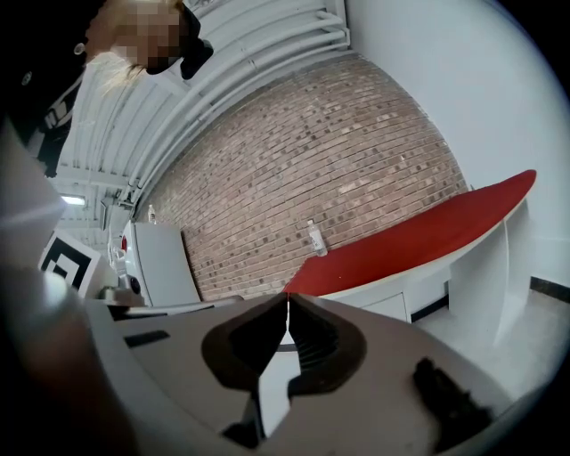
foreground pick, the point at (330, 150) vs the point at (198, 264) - The point at (330, 150)
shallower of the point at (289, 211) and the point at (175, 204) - The point at (289, 211)
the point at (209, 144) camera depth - 1.2m
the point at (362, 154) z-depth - 0.8m
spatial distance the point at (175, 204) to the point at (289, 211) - 1.5m
